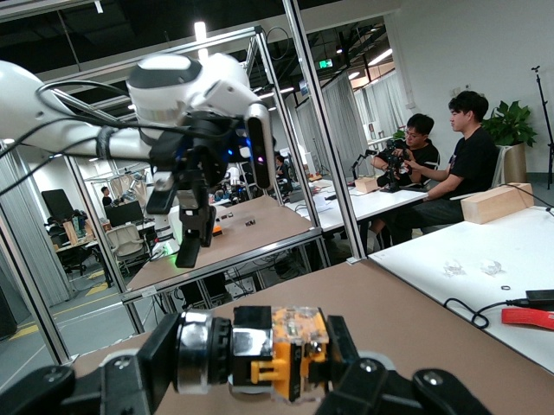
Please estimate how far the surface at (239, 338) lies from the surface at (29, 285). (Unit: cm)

Looks like 117.8 centimetres.

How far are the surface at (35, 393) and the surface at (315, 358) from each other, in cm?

That's roughly 8.9 centimetres.

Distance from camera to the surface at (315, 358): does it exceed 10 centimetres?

yes

